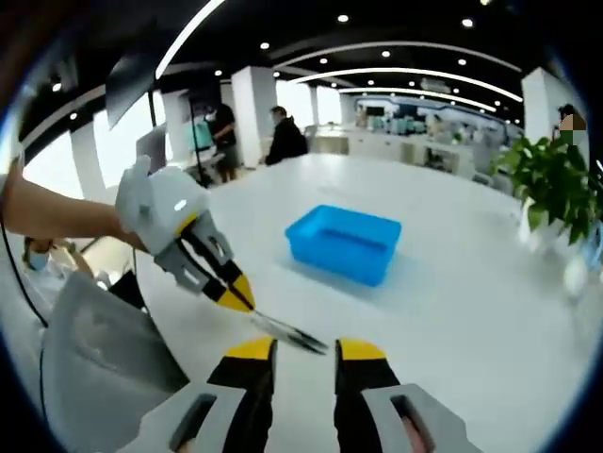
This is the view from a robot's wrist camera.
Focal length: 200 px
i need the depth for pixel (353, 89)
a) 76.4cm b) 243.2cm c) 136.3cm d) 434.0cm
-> d
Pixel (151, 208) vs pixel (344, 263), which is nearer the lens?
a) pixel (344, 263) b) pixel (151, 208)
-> b
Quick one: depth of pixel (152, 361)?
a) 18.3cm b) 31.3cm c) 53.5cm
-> a
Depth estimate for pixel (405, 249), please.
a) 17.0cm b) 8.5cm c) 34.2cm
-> c
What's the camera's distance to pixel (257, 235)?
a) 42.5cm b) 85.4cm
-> a
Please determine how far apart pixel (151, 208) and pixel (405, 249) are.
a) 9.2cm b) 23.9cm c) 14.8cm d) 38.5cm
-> d
